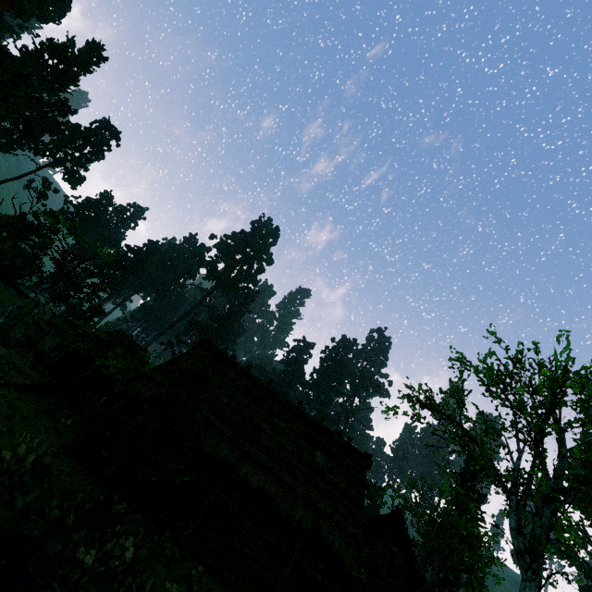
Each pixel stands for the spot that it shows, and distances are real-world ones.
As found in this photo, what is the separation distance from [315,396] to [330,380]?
6105mm

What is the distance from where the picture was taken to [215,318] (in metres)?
70.9

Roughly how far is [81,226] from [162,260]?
17341 mm

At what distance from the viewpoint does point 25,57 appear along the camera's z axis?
41219 mm

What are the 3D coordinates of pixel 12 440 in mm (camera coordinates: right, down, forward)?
(-10416, 5319, 10875)

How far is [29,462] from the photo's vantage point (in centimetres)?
986

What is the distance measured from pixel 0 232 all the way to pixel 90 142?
26.7m

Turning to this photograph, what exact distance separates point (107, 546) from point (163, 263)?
70631 mm

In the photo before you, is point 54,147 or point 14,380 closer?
point 14,380

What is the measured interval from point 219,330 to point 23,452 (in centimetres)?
6211

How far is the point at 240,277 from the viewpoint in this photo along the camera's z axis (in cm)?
7212

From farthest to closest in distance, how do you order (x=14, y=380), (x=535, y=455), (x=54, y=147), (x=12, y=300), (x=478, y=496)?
(x=54, y=147) → (x=12, y=300) → (x=478, y=496) → (x=14, y=380) → (x=535, y=455)

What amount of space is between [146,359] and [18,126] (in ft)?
177

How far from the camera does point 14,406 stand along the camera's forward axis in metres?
12.4

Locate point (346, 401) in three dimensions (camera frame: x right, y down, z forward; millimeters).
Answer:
(12699, 26679, 74562)

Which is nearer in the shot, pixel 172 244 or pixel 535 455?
pixel 535 455

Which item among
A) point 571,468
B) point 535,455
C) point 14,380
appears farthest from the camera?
point 571,468

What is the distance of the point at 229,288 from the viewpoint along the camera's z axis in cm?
6781

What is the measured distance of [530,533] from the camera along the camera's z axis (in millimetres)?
10992

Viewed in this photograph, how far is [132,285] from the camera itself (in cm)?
7488

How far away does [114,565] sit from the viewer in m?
8.24

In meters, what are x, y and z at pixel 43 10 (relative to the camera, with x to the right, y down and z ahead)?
(-37.85, -42.69, 44.28)
